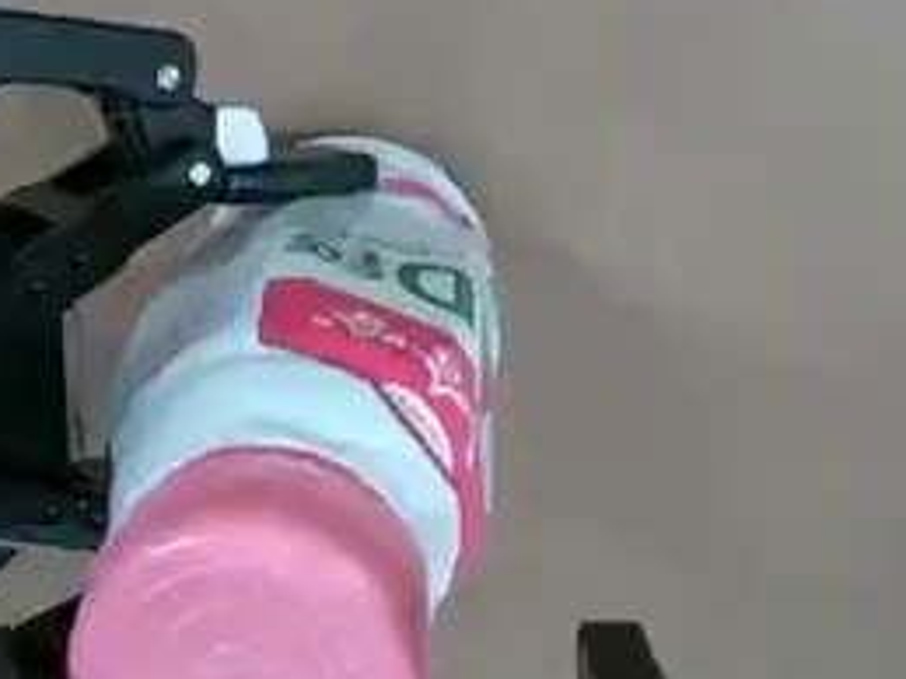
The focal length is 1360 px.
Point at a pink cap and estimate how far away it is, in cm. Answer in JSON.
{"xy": [253, 617], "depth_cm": 14.1}
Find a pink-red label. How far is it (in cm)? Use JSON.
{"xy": [400, 355], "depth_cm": 19.0}
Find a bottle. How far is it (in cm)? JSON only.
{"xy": [299, 442], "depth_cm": 16.3}
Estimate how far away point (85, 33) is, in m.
0.226
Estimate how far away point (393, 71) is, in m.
0.333
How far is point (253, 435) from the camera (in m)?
0.164
